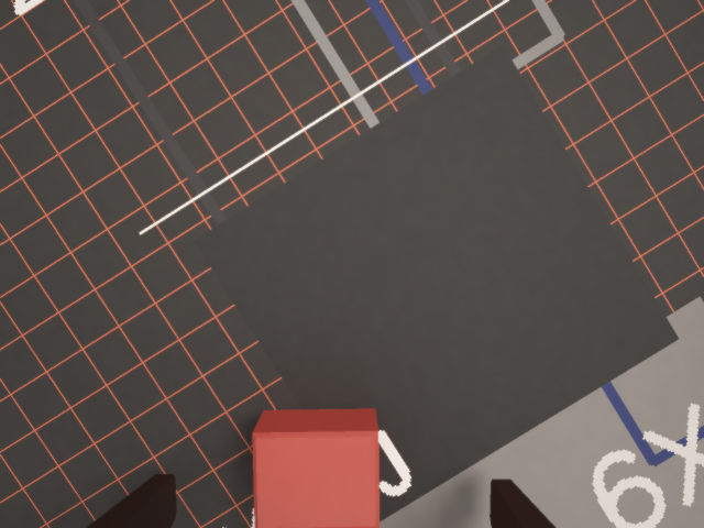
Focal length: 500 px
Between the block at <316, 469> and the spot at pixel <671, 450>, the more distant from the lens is the spot at pixel <671, 450>.
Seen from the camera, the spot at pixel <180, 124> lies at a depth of 6.1 inches.
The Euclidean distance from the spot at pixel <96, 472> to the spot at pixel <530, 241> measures 6.1 inches.
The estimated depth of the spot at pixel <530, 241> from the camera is 6.1 inches.
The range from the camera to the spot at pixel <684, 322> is 6.2 inches.
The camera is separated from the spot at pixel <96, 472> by 6.3 inches.
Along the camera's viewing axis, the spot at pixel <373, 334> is 6.2 inches out.
